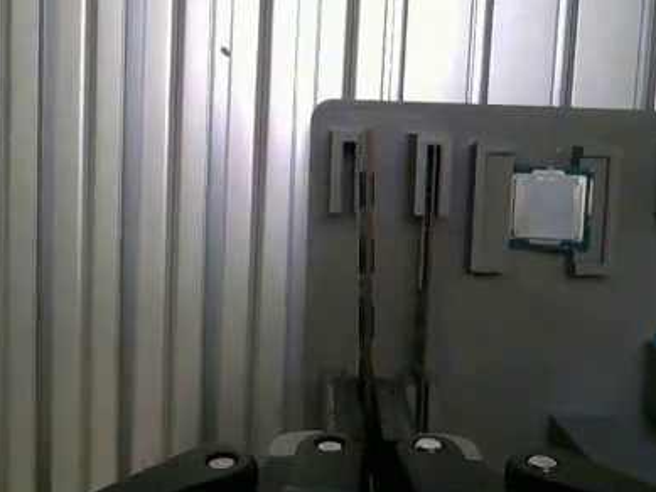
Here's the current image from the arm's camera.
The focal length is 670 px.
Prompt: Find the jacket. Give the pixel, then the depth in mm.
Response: jacket not found

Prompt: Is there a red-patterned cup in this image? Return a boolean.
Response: false

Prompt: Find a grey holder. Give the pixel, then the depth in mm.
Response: (535, 364), 312 mm

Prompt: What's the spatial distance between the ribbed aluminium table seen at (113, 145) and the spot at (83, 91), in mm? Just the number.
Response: 28

